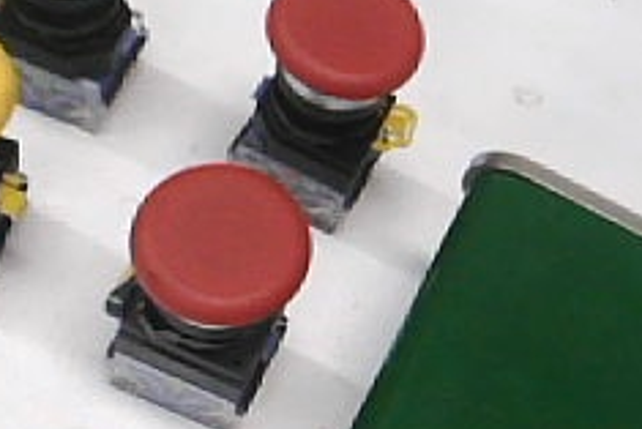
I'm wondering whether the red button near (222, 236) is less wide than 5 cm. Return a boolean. True
